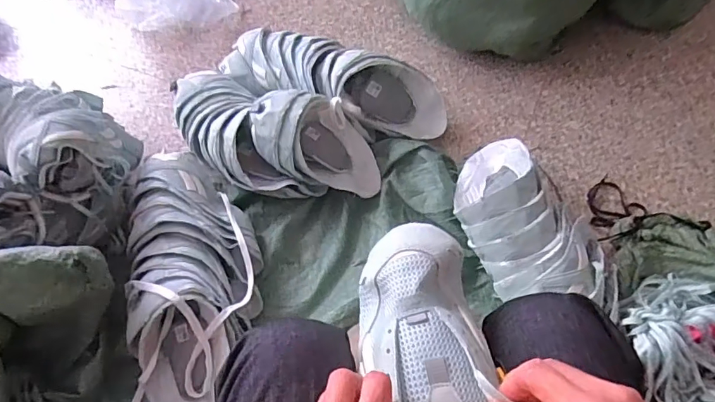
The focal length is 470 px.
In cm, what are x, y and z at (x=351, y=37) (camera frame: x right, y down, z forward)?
(-1.6, -42.2, 122.4)

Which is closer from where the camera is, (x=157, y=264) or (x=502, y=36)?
(x=157, y=264)

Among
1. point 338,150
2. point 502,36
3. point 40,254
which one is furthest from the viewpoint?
point 502,36

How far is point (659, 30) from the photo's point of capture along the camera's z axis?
1.136m

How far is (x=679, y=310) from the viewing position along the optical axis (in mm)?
734

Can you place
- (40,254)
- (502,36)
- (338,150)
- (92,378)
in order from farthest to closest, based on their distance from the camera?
(502,36) > (338,150) > (92,378) > (40,254)

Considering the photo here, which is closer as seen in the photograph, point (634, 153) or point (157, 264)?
point (157, 264)

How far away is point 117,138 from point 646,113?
1.103m

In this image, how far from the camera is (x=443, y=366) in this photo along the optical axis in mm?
360

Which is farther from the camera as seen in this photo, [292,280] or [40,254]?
[292,280]

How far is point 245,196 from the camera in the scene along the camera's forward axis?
0.964m

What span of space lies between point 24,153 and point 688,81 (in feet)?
4.384

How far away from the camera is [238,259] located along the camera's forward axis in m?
0.841

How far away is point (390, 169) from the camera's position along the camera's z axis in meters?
0.955

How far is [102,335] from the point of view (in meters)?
0.779

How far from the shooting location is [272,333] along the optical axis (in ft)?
1.300

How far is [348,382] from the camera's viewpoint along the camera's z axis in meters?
0.336

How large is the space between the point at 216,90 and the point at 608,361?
831 mm

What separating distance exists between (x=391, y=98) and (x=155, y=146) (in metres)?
0.551

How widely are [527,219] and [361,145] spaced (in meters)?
0.390

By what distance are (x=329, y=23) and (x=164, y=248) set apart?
0.764 metres

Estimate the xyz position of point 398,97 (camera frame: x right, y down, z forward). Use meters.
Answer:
(0.087, -0.221, 1.007)

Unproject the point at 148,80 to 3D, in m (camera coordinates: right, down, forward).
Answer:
(-0.529, -0.305, 1.200)
